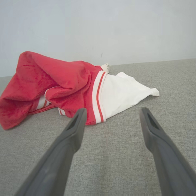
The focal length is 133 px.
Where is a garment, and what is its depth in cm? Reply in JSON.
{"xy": [66, 87], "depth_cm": 20.7}
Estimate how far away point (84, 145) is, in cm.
19.4
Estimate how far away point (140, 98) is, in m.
0.243
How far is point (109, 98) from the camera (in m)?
0.255
